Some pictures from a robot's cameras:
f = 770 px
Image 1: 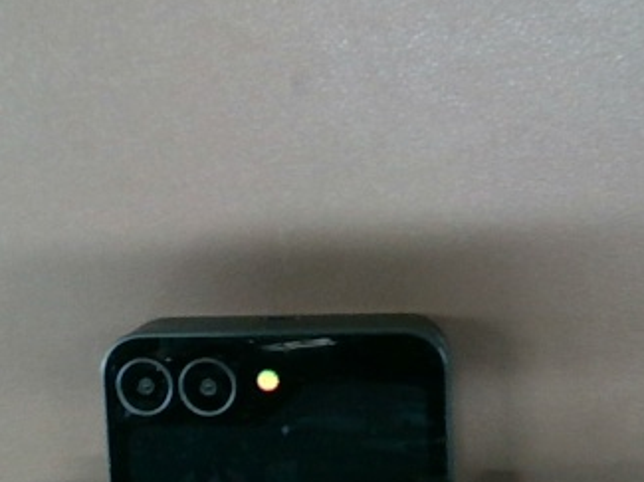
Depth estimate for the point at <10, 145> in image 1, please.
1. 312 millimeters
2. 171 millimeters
2. 171 millimeters
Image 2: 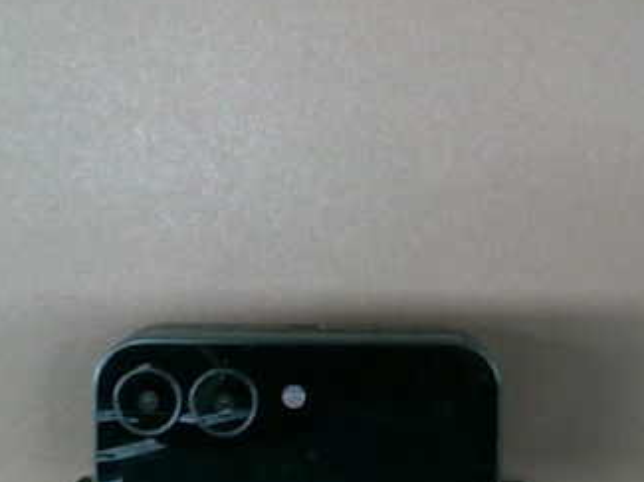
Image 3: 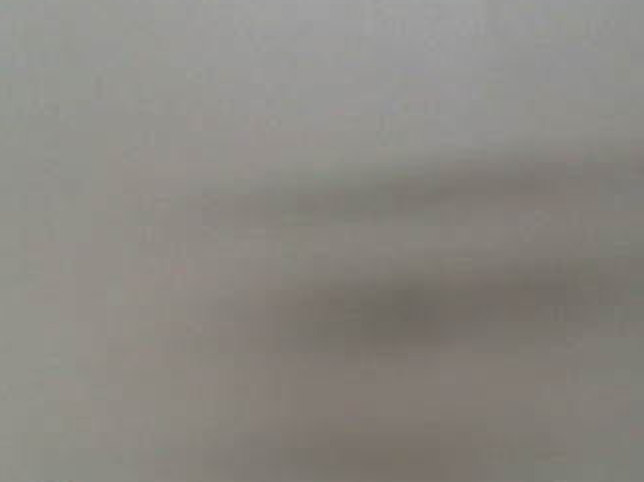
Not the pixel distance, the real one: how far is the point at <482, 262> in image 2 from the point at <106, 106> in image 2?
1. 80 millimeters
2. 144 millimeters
1. 80 millimeters
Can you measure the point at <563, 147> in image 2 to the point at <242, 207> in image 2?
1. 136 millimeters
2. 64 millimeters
2. 64 millimeters
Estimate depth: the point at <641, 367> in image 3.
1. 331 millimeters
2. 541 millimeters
2. 541 millimeters
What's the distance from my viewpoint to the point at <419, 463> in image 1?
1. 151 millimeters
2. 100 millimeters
1. 151 millimeters
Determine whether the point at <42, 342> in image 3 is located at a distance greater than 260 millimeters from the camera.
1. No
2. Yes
2. Yes
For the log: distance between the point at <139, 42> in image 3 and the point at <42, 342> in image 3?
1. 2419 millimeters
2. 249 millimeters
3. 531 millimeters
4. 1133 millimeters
2. 249 millimeters
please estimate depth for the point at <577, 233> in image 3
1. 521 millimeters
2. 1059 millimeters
1. 521 millimeters
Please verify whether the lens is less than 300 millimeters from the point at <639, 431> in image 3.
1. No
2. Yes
1. No
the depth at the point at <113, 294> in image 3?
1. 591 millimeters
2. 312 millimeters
1. 591 millimeters
